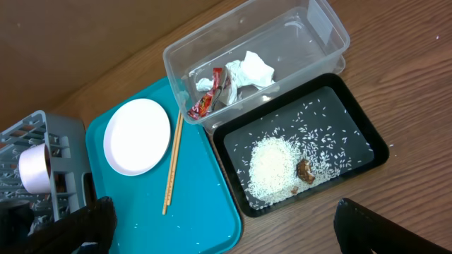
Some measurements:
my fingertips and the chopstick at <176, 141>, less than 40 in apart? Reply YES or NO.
YES.
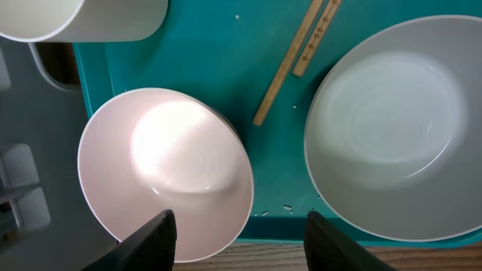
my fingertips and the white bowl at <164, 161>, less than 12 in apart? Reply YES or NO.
YES.
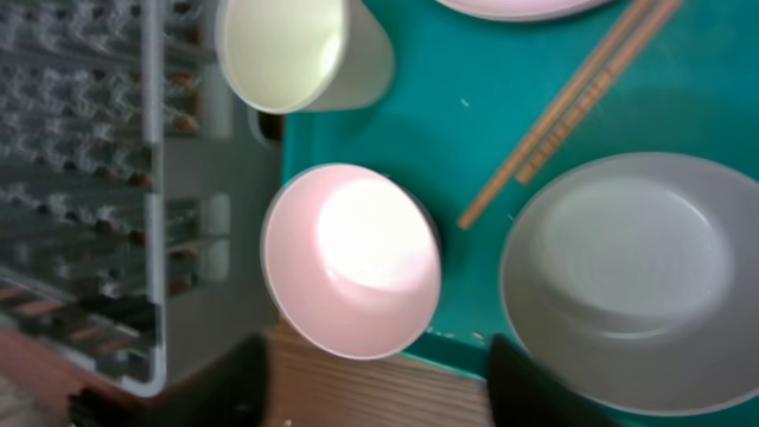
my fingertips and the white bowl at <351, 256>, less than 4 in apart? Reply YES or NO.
NO.
